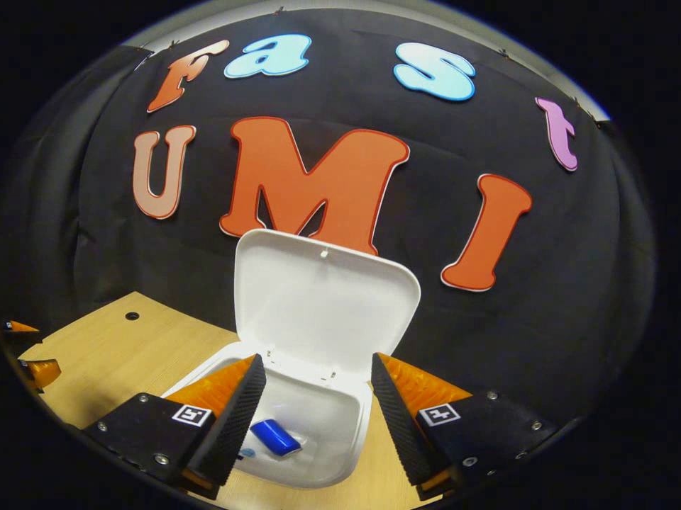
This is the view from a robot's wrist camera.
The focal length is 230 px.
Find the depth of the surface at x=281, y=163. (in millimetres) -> Estimated at 389 millimetres.
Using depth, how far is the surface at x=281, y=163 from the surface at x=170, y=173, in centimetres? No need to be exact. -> Somewhere around 32 centimetres.
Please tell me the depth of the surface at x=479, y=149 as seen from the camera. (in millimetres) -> Close to 340 millimetres.
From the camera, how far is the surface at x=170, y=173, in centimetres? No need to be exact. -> The surface at x=170, y=173 sits about 42 centimetres away.
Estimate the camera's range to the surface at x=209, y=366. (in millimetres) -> 210 millimetres or so.
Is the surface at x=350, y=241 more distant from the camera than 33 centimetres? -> yes
